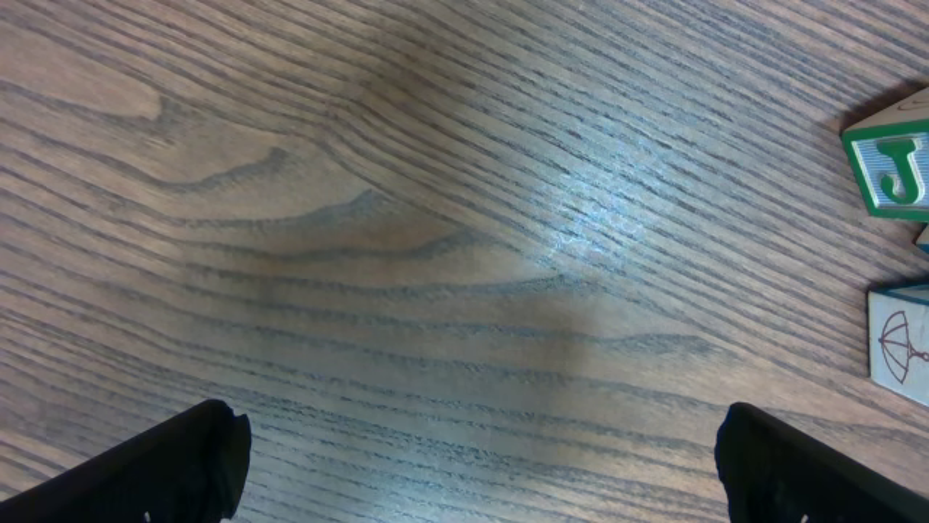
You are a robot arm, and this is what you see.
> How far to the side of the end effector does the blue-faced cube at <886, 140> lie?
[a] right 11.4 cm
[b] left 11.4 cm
a
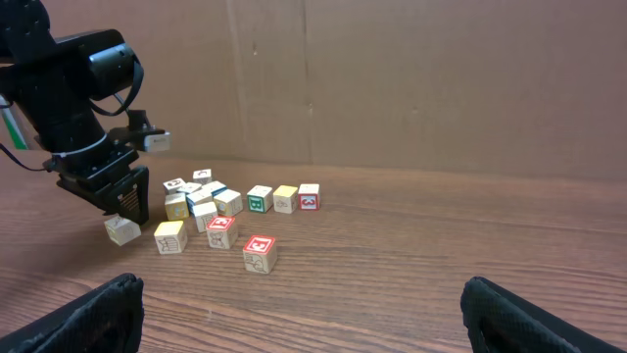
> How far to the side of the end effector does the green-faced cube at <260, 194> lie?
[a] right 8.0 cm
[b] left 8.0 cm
b
